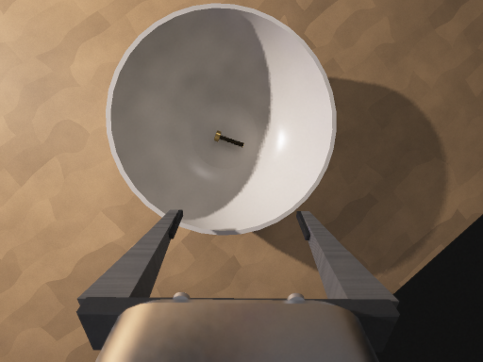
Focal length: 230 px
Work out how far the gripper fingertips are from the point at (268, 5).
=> 198 millimetres
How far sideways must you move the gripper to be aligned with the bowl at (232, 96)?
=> left 7 millimetres
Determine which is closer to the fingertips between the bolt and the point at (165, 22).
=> the bolt
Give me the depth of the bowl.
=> 204 millimetres
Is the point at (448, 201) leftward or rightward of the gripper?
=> right
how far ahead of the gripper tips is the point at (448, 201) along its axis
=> 88 millimetres
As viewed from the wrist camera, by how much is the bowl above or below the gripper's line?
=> up 59 millimetres
